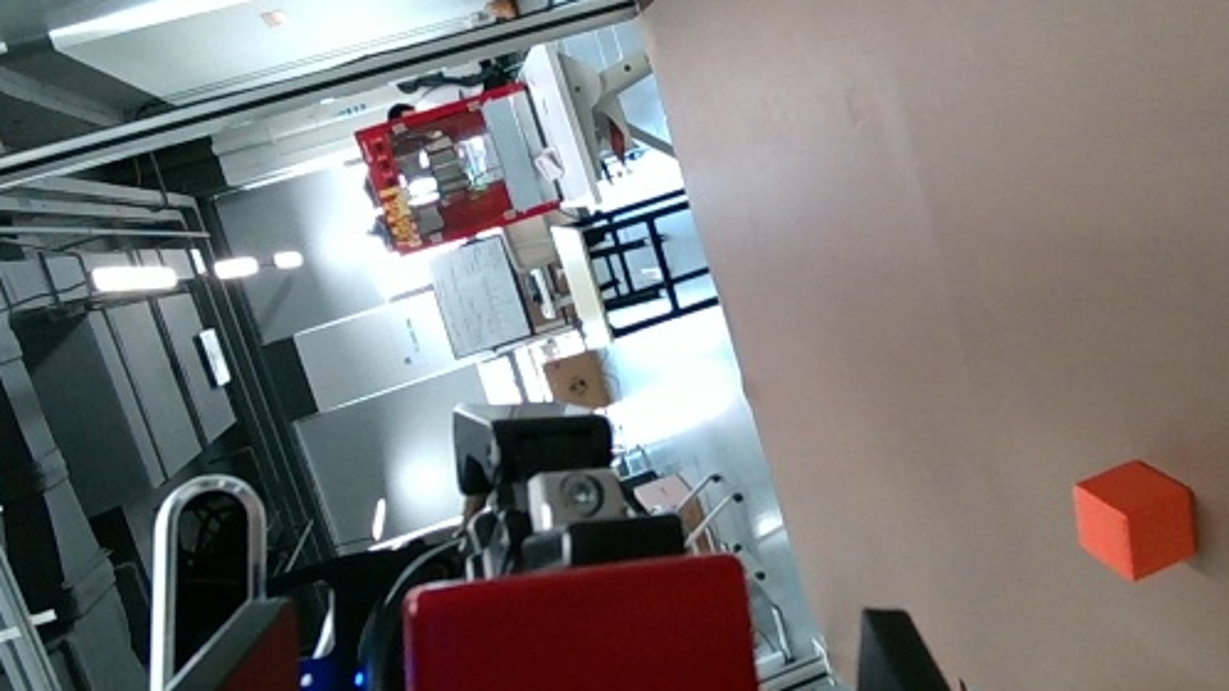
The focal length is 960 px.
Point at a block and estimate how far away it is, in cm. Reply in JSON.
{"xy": [1133, 512], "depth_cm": 58.4}
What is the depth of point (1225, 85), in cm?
46.9
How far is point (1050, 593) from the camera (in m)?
0.80
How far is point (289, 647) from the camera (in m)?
0.15
